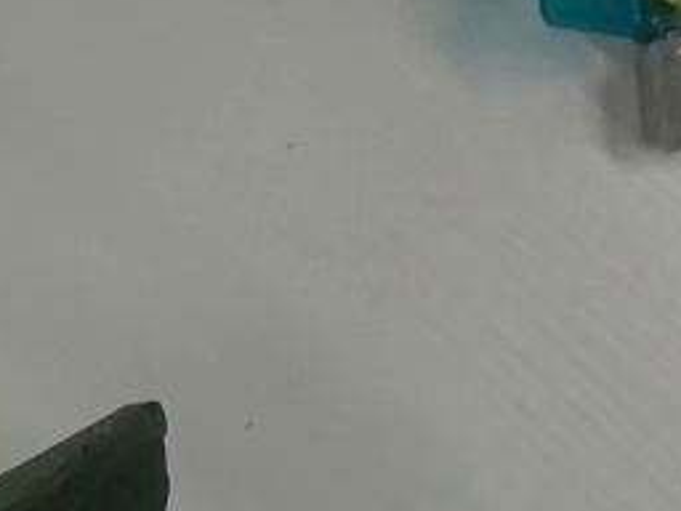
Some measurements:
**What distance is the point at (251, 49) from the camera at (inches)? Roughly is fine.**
11

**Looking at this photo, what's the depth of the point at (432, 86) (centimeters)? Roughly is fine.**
28

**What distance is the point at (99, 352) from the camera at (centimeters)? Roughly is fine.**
29

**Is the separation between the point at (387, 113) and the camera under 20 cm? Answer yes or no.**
No

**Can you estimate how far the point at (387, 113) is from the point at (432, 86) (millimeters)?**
14

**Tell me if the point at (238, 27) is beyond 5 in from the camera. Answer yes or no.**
Yes

